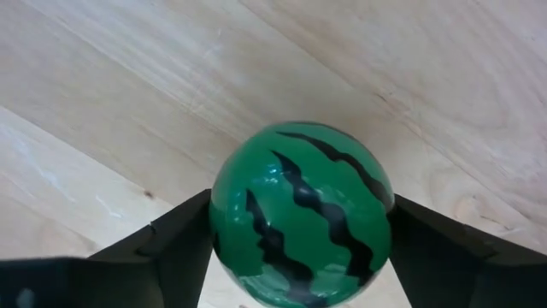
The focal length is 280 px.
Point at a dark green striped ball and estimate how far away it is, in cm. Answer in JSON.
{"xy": [302, 196], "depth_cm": 7.6}
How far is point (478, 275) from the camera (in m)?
0.06
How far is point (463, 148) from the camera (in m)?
0.11
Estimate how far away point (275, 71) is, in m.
0.11
